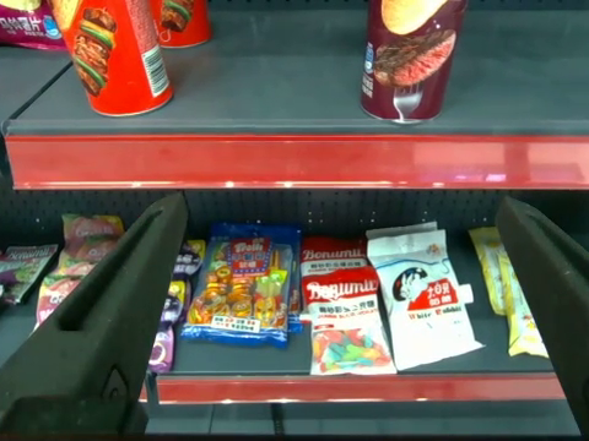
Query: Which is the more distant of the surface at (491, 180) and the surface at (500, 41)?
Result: Looks like the surface at (500, 41).
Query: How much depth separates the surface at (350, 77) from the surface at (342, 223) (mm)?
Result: Around 401 mm, I think.
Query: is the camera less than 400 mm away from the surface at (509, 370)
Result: no
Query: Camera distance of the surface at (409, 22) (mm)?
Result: Around 260 mm.
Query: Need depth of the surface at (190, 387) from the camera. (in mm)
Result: I'd estimate 596 mm.
